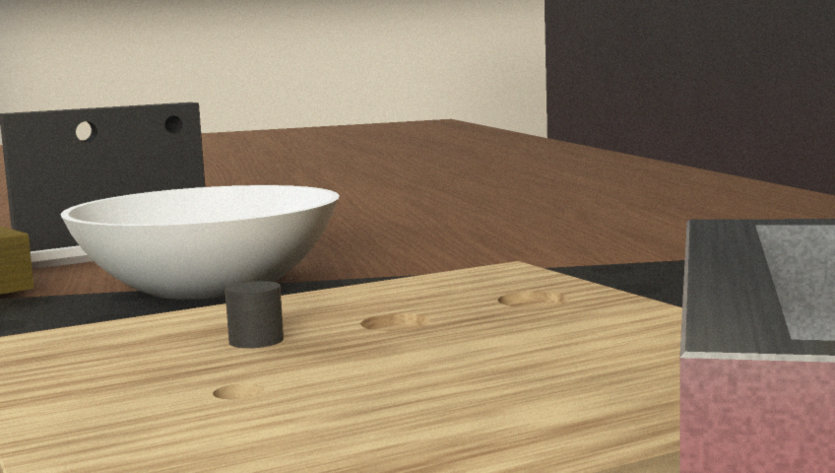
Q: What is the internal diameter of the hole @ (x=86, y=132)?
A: 0.012 m
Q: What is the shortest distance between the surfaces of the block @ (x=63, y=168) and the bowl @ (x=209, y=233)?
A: 0.107 m
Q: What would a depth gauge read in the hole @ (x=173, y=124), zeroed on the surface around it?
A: 0.010 m
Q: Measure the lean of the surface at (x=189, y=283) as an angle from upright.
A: 48°
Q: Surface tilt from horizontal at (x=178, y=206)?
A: 64°
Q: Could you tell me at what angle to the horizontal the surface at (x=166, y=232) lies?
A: 68°
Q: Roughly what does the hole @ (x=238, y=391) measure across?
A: 0.014 m
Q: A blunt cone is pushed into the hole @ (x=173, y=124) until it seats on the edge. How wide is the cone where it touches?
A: 0.011 m
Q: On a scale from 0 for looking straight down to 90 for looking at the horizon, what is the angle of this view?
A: 80°
